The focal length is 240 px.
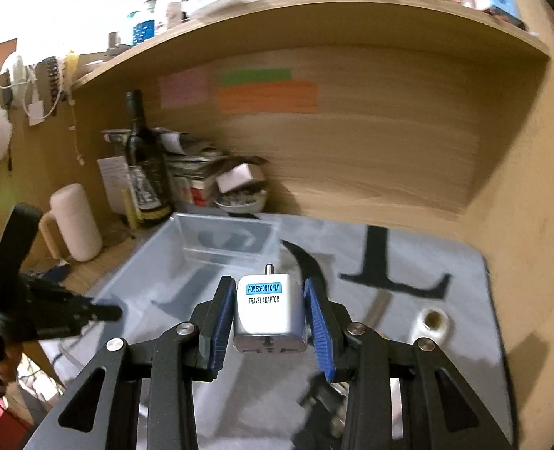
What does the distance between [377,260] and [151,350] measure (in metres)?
0.341

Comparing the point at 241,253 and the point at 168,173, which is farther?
the point at 168,173

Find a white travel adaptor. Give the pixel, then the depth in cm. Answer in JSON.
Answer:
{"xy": [269, 314], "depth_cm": 9.5}

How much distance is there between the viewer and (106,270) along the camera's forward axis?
356 millimetres

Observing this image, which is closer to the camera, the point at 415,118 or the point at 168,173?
the point at 415,118

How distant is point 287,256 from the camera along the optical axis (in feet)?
1.202

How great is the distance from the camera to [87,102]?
35.3cm

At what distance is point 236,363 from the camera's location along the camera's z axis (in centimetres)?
21.5

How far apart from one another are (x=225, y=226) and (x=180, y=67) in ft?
1.334

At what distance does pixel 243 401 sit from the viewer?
0.581ft

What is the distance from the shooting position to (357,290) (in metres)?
0.298

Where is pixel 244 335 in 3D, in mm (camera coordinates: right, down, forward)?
(-13, 46, 92)

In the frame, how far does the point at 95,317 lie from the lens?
0.557ft

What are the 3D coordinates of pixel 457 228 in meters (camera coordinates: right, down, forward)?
(0.377, 0.006, 0.391)

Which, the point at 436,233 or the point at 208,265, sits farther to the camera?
the point at 436,233

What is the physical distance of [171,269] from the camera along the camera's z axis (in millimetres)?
329

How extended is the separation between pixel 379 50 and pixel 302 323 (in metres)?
0.432

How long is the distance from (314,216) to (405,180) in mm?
207
